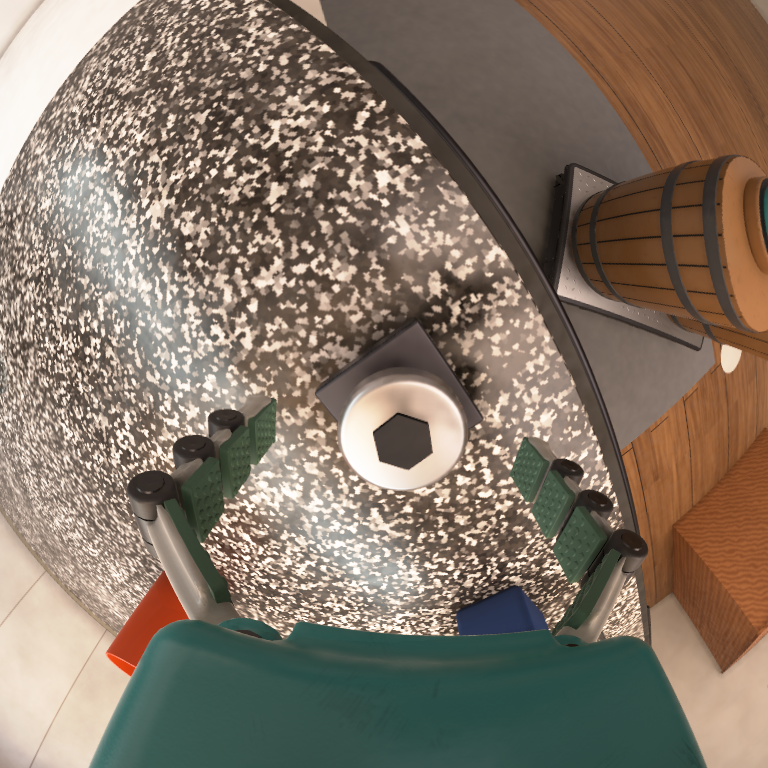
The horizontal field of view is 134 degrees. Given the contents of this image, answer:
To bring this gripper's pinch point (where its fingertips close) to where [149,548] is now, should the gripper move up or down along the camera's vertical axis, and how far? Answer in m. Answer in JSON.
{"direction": "down", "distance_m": 0.021}

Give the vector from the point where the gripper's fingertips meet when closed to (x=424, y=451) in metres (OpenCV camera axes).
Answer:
(0.011, 0.004, -0.006)

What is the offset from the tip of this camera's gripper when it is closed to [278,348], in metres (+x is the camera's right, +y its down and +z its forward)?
(-0.071, -0.047, 0.042)

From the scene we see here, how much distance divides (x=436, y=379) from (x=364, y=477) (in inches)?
2.24

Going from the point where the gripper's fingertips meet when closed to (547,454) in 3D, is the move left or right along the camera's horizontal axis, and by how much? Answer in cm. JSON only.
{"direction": "right", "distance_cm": 6.4}

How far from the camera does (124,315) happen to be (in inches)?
7.21

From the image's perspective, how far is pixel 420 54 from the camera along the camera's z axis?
0.765 metres

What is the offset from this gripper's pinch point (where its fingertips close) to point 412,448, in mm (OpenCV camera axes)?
(5, 2, -6)

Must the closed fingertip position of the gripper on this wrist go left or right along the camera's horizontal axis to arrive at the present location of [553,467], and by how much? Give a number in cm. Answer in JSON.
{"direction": "right", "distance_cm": 6.3}

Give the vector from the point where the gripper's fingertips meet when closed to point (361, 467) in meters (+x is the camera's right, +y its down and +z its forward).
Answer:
(-0.018, 0.013, 0.001)

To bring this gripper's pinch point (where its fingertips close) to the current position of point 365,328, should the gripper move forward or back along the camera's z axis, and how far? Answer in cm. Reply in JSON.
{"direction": "forward", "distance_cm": 3.7}

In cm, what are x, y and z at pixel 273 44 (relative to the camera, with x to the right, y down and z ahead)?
(-7.3, -22.4, 12.3)

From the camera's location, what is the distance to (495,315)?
7.08 inches

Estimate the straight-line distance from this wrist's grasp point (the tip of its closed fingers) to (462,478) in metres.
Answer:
0.090

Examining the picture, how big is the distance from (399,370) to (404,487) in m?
0.056

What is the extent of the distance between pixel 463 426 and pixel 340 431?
0.055 metres

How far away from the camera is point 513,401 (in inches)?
7.72

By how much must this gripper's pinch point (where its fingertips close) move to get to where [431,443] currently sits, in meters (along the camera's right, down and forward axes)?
(0.013, 0.000, -0.007)

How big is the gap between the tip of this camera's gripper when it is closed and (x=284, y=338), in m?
0.094

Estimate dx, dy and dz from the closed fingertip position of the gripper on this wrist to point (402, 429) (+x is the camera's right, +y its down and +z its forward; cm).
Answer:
(0.1, -0.7, -0.9)
